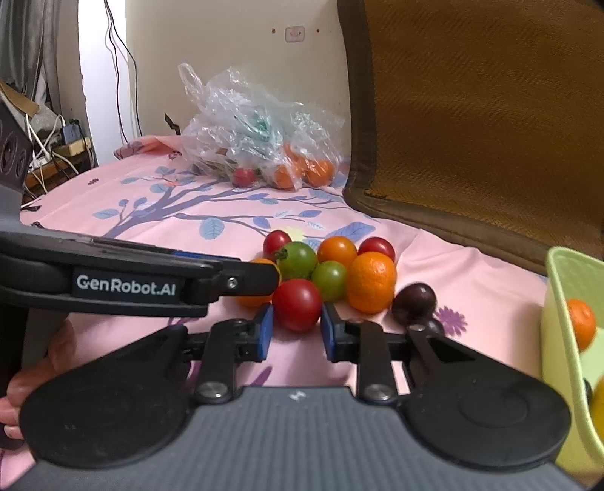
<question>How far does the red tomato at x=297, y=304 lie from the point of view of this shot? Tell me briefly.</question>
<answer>The red tomato at x=297, y=304 is at a depth of 5.3 in.</answer>
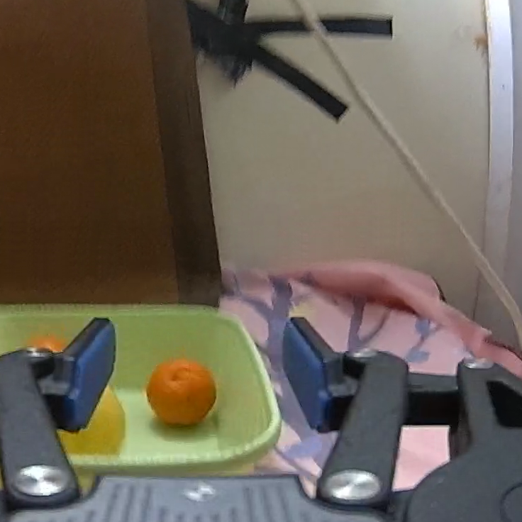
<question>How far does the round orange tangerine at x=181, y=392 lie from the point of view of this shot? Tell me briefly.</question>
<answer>The round orange tangerine at x=181, y=392 is at a depth of 10.9 in.</answer>
